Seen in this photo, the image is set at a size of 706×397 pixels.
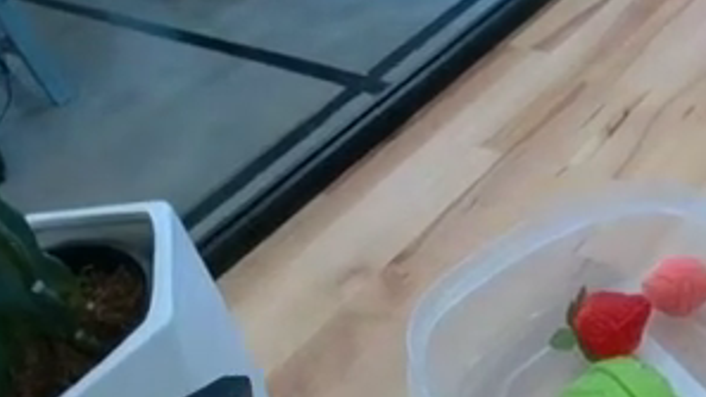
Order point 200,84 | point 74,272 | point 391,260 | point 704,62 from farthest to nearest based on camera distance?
1. point 200,84
2. point 704,62
3. point 391,260
4. point 74,272

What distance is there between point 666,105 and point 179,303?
36.1 centimetres

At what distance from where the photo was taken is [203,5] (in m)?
3.67

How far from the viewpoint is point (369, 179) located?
21.12 inches

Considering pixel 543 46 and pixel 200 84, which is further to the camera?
pixel 200 84

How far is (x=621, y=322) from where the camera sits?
0.33 metres

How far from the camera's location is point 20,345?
0.27m

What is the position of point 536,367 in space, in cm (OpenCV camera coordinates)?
(8.9, 8.2, 36.2)

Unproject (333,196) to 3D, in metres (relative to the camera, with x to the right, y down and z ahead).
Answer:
(-0.012, -0.001, 0.534)

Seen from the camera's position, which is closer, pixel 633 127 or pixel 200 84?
pixel 633 127

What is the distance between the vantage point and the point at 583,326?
1.113ft

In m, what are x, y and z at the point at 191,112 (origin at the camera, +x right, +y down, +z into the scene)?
(-0.570, -0.299, 2.863)

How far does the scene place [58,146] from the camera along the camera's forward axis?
2976 millimetres

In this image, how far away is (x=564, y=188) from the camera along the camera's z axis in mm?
462

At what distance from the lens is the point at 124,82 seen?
3247 mm

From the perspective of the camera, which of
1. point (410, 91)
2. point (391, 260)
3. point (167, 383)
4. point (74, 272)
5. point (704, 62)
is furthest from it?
point (410, 91)

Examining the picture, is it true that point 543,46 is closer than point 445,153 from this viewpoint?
No

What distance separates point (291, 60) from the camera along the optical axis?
2.95 meters

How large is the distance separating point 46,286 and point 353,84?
2.43 metres

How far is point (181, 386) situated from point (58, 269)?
64 mm

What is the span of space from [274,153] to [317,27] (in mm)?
849

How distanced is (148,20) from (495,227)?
139.05 inches

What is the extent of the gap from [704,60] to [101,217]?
16.09 inches
